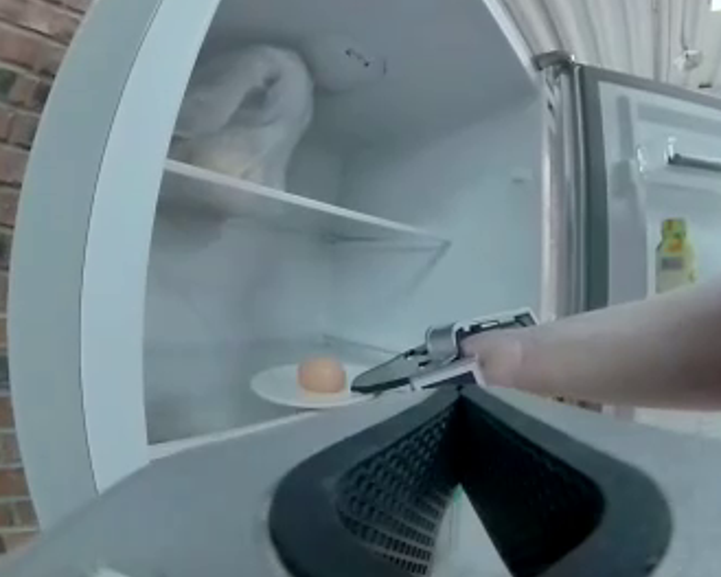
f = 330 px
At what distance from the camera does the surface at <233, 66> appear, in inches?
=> 12.9 in
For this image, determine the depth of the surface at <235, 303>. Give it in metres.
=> 0.568 m
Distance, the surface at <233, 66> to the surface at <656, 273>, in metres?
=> 0.542 m
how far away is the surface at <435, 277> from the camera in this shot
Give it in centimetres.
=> 51.4 cm
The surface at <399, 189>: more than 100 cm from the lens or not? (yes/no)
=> No
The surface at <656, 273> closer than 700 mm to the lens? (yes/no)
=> Yes
